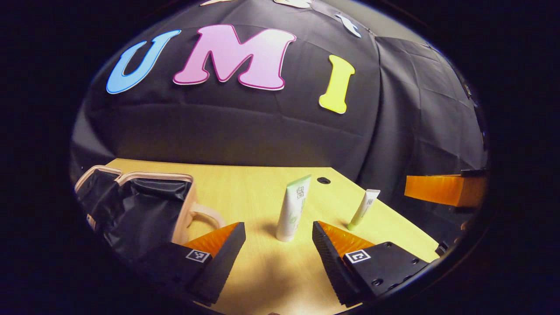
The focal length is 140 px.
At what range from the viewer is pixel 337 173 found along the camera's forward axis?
0.612 meters

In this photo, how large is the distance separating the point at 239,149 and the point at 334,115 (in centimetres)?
40.8

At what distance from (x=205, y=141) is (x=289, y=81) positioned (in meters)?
0.364

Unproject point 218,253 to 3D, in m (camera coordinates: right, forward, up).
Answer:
(-0.042, 0.068, -0.072)

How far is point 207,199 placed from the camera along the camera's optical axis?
313mm

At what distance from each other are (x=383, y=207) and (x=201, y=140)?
0.684 m

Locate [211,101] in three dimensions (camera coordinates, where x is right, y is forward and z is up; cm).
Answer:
(-21.0, 36.0, 20.6)

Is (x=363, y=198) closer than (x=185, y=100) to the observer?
Yes

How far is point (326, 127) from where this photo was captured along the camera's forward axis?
53.8cm

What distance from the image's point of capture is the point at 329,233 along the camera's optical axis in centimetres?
10.3

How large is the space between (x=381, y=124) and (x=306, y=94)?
18.76 inches

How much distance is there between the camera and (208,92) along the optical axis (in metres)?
0.340

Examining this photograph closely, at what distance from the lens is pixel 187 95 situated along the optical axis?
0.318 meters

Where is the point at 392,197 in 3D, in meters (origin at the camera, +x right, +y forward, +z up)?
(0.608, 0.547, -0.226)

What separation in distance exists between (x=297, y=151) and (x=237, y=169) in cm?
25.0

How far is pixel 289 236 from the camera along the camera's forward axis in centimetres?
21.9

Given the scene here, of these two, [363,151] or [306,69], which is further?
[363,151]

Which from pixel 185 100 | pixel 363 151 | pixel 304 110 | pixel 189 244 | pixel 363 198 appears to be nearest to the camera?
pixel 189 244

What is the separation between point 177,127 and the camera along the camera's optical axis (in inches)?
14.25

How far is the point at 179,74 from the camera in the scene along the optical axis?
262 millimetres

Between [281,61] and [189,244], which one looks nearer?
[189,244]

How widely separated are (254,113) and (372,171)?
695 millimetres

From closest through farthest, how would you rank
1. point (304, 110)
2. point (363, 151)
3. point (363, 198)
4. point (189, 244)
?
1. point (189, 244)
2. point (363, 198)
3. point (304, 110)
4. point (363, 151)
